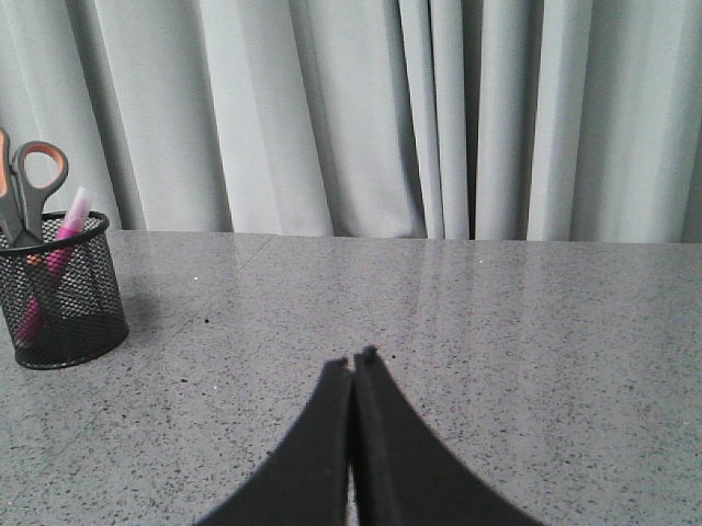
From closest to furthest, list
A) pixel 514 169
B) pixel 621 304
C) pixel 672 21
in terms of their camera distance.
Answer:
pixel 621 304 < pixel 672 21 < pixel 514 169

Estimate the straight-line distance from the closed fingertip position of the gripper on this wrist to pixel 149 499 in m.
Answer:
0.216

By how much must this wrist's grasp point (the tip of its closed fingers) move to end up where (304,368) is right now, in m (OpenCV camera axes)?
(-0.037, 0.052, 0.268)

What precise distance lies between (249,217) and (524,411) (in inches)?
17.46

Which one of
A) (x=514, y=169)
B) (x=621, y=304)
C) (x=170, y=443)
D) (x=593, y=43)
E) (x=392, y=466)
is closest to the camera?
(x=392, y=466)

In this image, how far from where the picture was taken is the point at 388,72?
0.603 metres

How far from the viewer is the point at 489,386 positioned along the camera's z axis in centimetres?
35.7

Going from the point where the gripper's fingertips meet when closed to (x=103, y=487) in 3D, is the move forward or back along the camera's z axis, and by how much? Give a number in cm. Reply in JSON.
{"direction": "forward", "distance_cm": 17.1}

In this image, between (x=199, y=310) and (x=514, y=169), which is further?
(x=514, y=169)

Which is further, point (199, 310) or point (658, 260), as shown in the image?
point (658, 260)

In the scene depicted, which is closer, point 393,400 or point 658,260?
point 393,400

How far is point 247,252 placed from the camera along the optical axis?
614 millimetres

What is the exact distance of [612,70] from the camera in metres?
0.562

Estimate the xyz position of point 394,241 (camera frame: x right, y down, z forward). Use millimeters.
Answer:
(46, -12, 628)

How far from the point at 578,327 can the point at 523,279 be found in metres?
0.095

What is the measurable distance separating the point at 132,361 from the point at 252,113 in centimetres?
32.6

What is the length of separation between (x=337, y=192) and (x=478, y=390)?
376 millimetres

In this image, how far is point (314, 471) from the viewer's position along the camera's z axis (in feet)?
0.235

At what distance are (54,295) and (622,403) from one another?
0.393 metres

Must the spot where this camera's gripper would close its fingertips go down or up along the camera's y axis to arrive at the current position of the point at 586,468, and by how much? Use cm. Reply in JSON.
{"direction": "down", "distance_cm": 8.3}

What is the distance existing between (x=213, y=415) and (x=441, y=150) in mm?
398

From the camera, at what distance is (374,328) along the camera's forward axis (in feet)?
1.434

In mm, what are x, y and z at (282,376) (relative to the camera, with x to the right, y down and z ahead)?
(-51, 88, 378)

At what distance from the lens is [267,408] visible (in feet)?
1.131

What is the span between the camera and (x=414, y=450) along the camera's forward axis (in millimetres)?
76

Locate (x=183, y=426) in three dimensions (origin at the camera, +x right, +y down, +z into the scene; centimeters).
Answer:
(-10.5, 10.7, 33.1)

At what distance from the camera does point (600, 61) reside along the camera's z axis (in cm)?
56.2
